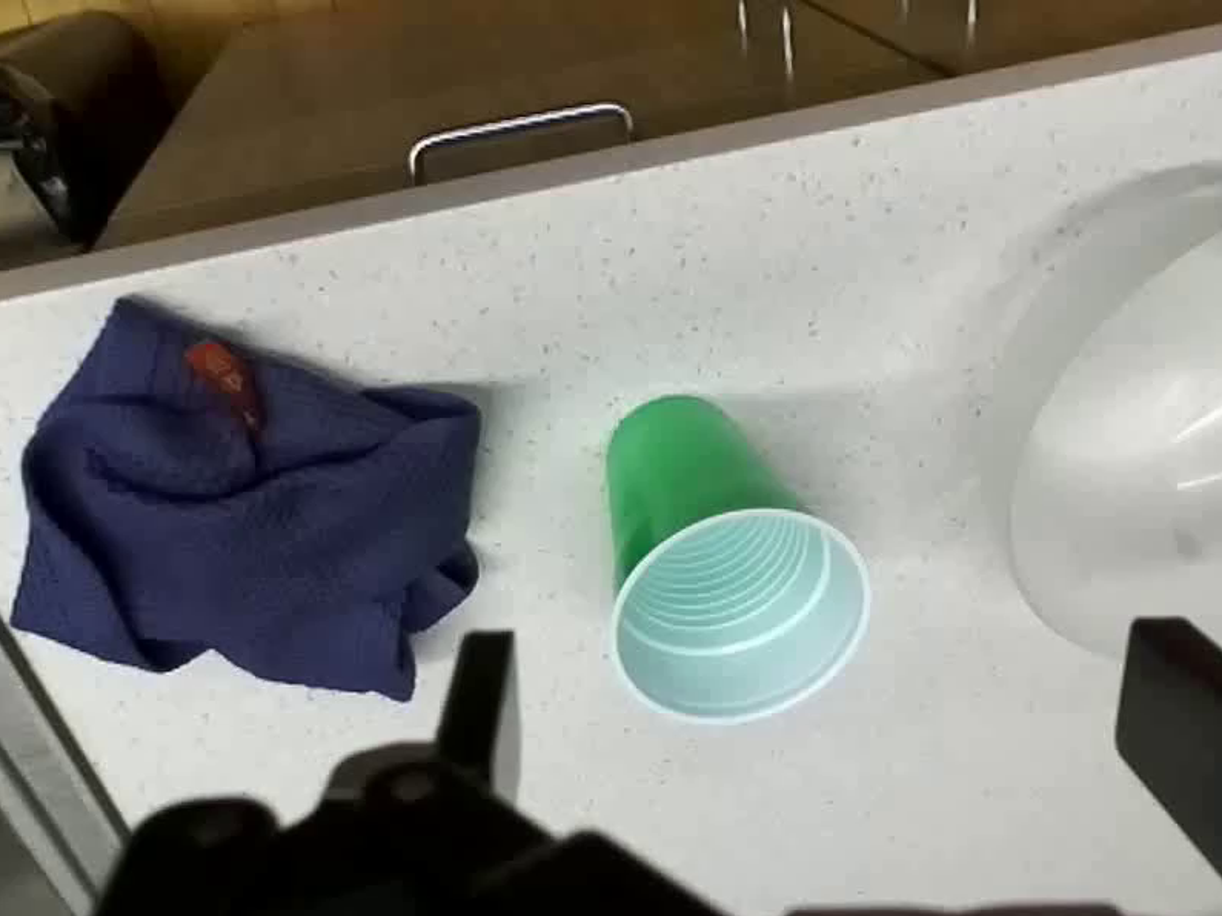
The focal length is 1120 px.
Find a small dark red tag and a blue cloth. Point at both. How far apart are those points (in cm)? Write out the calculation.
Small dark red tag: at (220, 371), depth ~ 39.8 cm
Blue cloth: at (262, 547), depth ~ 41.0 cm
Offset across the image ~ 6.4 cm
Depth offset = 41.0 - 39.8 = 1.2 cm
Distance = sqrt(offset across the image**2 + depth offset**2) = sqrt(6.4**2 + 1.2**2) = 6.5 cm
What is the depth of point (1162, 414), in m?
0.50
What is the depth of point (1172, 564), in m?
0.50
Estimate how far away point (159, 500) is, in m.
0.40
